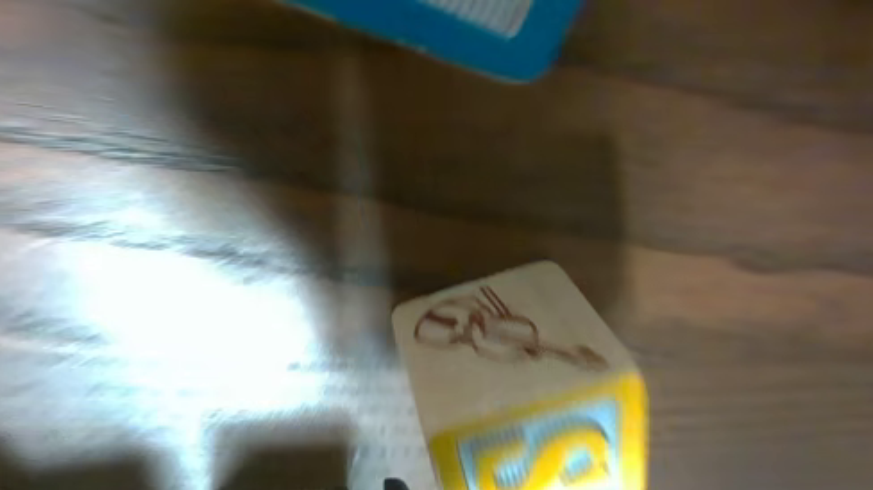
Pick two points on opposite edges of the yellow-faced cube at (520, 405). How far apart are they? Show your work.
True span ≈ 3.0 cm
Endpoints: (426, 435), (638, 370)
Span in pixels = √((638 − 426)² + (435 − 370)²) = 222 px
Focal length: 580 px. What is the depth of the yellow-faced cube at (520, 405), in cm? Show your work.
Distance from the camera = focal length × true span ÷ span in pixels = 580 × 3.0 ÷ 222 = 7.8 cm
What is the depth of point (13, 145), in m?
0.08
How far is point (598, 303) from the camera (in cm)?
10.6
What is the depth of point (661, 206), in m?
0.10
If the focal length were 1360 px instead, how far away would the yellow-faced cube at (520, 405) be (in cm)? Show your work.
Distance from the camera = focal length × true span ÷ span in pixels = 1360 × 3.0 ÷ 222 = 18.4 cm
